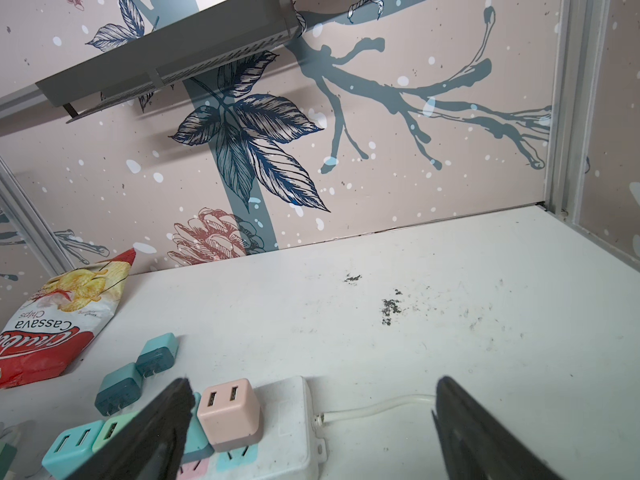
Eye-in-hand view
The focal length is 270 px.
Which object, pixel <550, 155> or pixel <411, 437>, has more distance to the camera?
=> pixel <550, 155>
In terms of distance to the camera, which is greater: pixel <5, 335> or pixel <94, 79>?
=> pixel <5, 335>
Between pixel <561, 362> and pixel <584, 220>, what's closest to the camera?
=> pixel <561, 362>
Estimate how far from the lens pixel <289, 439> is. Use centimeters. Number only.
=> 22.6
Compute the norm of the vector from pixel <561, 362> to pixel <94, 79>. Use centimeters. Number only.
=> 65.4
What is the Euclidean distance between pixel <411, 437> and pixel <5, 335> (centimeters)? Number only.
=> 65.7
